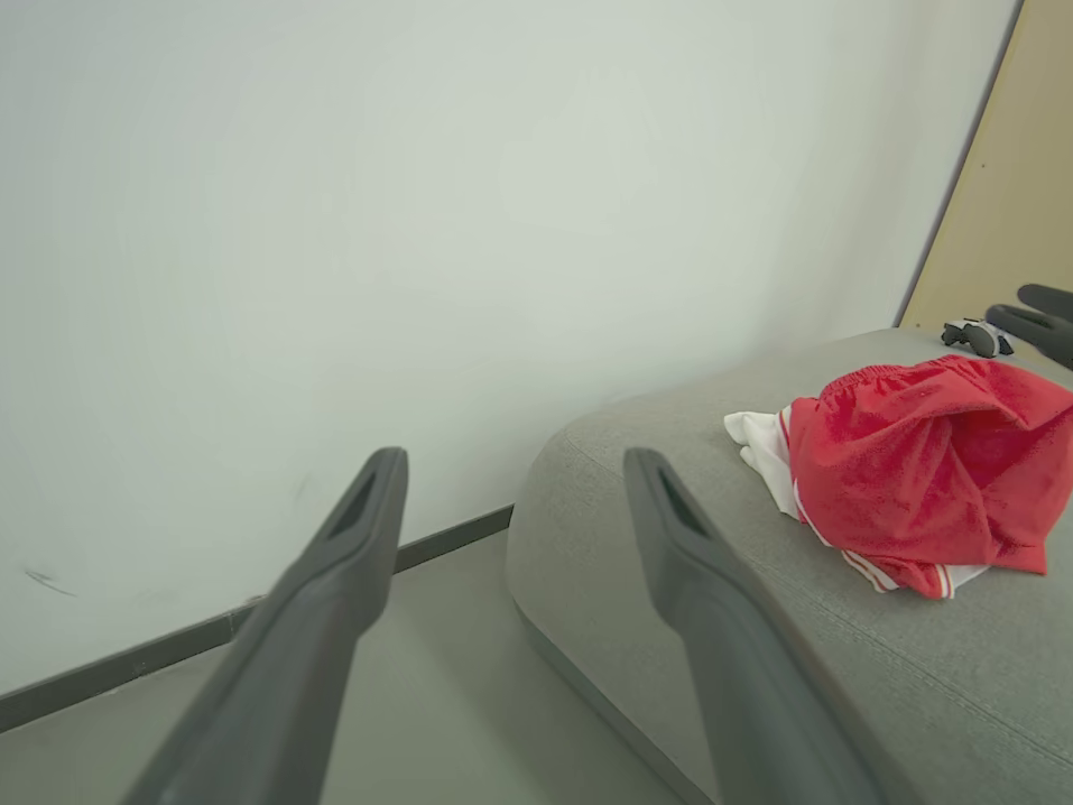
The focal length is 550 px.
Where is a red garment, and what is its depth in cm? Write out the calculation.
Location: (933, 442)
Opposite edges: (918, 591), (939, 359)
Size in the image = sqrt((939 - 918)^2 + (591 - 359)^2) = 233 px
Physical size: about 16.5 cm
Distance from the camera = focal length * physical size / size in the image = 550 * 16.5 / 233 = 38.9 cm
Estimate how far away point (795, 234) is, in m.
1.245
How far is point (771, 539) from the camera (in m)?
0.451
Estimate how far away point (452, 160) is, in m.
0.650
